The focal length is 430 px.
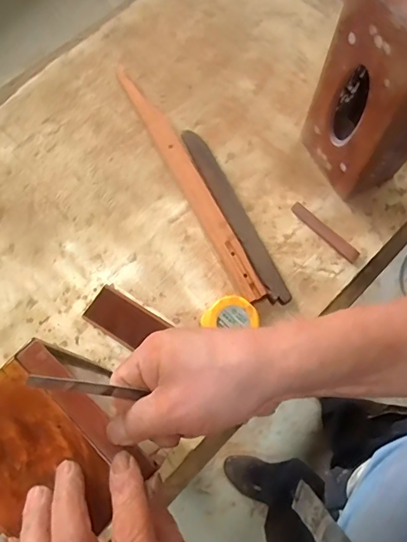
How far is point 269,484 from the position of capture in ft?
3.730

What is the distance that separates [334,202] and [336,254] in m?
0.083

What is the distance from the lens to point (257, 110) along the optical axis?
2.230 feet

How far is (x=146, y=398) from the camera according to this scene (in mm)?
265

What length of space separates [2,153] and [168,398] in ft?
1.798

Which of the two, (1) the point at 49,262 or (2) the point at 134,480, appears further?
(1) the point at 49,262

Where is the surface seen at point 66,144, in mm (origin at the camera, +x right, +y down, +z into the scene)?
(-208, -193, 658)

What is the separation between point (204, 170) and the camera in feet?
2.068

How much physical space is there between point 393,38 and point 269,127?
0.271 m

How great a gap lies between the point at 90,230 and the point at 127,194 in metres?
0.077

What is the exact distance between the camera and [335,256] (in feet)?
1.962

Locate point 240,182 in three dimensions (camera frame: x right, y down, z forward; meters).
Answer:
(0.055, -0.132, 0.641)

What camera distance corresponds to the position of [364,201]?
624 mm

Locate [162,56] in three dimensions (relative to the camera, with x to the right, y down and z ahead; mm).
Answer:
(-67, -354, 710)

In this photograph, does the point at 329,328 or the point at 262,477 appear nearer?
the point at 329,328

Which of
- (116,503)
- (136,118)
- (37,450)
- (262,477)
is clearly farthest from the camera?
(262,477)

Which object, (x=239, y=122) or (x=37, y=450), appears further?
(x=239, y=122)

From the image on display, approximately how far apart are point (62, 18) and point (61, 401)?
6.247 ft

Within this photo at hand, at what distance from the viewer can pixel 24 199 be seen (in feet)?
2.055

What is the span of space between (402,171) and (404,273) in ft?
2.685

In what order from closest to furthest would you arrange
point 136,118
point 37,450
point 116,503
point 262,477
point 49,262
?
point 116,503 → point 37,450 → point 49,262 → point 136,118 → point 262,477

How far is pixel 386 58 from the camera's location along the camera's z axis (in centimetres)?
42.4

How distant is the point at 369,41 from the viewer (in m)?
0.433
